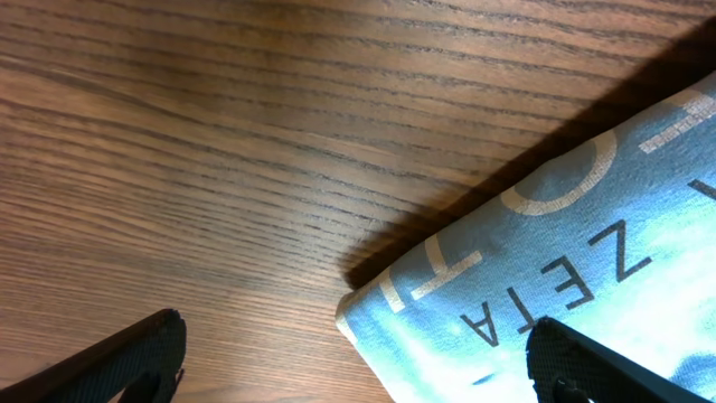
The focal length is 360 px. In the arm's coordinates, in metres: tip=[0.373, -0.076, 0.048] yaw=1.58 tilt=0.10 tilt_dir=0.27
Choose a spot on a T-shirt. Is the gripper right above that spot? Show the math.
T-shirt: at (585, 250)
Going straight down, the gripper lands at: (353, 210)
Error right in the image ≈ 0.080 m
Error up in the image ≈ 0.000 m
Image right, in the arm's axes = (cos(yaw), sin(yaw)) = (cos(1.58), sin(1.58)) = (-0.009, 1.000)
Image up, in the arm's axes = (-sin(yaw), cos(yaw)) = (-1.000, -0.009)
Move = error right · image right + error up · image up = 0.080 · (-0.009, 1.000) + 0.000 · (-1.000, -0.009) = (-0.001, 0.080) m
Goal = tip + move = (0.373, -0.076) + (-0.001, 0.080) = (0.372, 0.004) m
Distance to move = √((-0.001)² + 0.080²) = 0.080 m
Lined up (within 0.02 m)? 0.080 ≥ 0.02, so no
